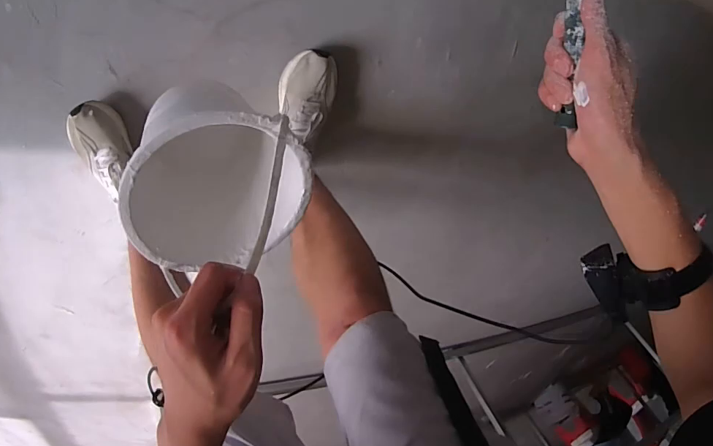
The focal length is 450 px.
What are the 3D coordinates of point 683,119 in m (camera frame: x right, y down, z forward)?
(1.436, -0.452, 1.566)

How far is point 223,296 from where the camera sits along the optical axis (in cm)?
28.9

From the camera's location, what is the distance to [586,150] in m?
0.301

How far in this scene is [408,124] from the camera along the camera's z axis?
1.030 metres

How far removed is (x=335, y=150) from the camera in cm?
99.1

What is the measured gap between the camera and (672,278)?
0.283 metres

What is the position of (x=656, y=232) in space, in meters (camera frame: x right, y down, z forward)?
(0.225, 0.010, 0.285)

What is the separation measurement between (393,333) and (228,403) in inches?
10.92

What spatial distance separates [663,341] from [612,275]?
80 millimetres

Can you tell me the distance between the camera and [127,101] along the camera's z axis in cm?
75.8

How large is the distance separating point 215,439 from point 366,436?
22.7cm

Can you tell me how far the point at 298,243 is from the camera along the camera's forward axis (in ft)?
2.221

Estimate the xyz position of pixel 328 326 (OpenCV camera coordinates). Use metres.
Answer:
(-0.037, 0.131, 0.561)

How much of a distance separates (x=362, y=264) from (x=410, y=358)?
16.8cm

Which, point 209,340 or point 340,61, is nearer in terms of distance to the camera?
point 209,340

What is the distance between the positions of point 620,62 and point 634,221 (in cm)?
12.1

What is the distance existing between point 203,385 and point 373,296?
34.8 cm

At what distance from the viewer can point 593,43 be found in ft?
0.877

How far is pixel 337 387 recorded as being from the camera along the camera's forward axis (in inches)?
19.92
